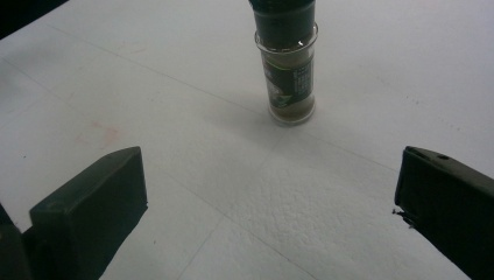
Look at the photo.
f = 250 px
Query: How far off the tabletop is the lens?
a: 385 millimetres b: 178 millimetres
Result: b
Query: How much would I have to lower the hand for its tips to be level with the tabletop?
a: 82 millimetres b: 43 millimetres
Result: a
